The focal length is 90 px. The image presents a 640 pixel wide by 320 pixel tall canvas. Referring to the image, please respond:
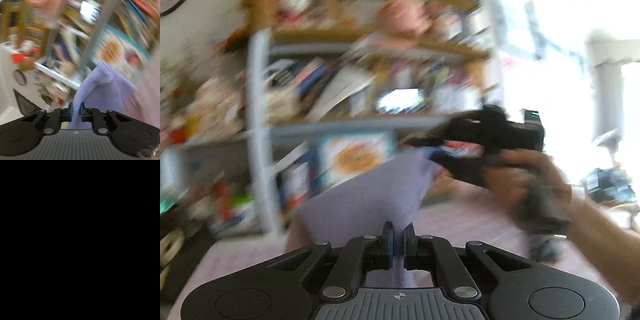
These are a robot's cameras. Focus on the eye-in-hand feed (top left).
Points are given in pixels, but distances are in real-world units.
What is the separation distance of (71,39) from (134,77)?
371 millimetres

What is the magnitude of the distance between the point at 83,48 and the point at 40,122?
518mm

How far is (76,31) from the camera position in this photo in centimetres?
46.3

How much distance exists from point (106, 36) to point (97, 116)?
1.485 ft

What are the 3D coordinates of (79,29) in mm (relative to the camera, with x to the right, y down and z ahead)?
(-2, -286, 461)

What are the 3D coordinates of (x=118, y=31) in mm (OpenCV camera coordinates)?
(194, -240, 383)

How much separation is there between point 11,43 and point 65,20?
546 millimetres

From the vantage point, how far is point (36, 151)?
1.31 inches

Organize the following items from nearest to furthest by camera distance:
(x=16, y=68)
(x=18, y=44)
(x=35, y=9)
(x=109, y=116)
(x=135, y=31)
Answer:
(x=109, y=116), (x=135, y=31), (x=35, y=9), (x=18, y=44), (x=16, y=68)

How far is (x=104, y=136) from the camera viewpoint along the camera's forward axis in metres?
0.050

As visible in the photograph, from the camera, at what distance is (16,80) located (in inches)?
50.41

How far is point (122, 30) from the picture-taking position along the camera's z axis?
0.401m

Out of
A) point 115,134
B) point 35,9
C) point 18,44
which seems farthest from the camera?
point 18,44

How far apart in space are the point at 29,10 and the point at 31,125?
2.572 feet

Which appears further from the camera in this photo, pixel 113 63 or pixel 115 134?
pixel 113 63

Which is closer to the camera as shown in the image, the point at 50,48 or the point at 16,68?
the point at 50,48

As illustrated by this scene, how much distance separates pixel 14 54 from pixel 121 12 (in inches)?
30.43

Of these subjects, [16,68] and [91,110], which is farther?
[16,68]

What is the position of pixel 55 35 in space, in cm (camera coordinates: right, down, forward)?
(-15.5, -29.4, 53.7)

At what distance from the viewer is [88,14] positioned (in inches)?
15.27

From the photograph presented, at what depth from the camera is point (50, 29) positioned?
0.531 metres

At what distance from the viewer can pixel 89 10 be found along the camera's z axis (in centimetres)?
36.9

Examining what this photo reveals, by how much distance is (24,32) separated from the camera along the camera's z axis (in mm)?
573
